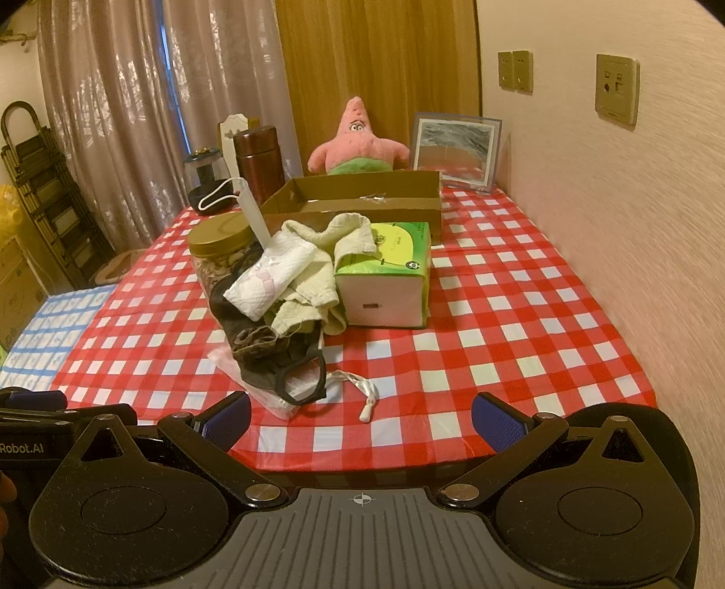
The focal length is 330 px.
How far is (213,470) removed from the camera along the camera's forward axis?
0.204ft

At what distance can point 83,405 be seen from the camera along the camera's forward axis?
0.343 metres

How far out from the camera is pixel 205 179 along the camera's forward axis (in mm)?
759

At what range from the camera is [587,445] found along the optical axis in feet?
0.232

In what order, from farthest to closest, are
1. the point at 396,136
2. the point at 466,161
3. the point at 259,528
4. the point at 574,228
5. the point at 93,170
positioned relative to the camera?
1. the point at 93,170
2. the point at 396,136
3. the point at 466,161
4. the point at 574,228
5. the point at 259,528

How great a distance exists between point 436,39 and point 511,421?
3.003 feet

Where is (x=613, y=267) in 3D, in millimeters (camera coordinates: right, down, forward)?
(331, -59, 354)

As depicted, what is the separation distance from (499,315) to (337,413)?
9.18 inches

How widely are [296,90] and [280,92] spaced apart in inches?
35.09

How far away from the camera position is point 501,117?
0.647 m

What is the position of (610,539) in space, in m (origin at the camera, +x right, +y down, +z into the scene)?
(0.042, 0.038, 0.035)

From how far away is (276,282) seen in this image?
14.69 inches

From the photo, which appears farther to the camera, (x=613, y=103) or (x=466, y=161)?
(x=466, y=161)

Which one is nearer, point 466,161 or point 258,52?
point 466,161

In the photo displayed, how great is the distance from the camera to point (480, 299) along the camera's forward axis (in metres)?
0.428

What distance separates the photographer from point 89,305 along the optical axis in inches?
42.26

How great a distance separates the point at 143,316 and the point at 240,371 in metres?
0.270

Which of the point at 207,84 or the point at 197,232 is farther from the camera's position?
the point at 207,84

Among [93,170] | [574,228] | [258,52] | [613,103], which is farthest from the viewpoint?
[93,170]

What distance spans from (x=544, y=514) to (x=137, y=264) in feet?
2.698

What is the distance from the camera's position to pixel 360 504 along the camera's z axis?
5.4 centimetres

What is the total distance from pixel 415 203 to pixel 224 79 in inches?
55.37

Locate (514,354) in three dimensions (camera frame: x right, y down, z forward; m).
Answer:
(0.171, 0.046, 0.350)
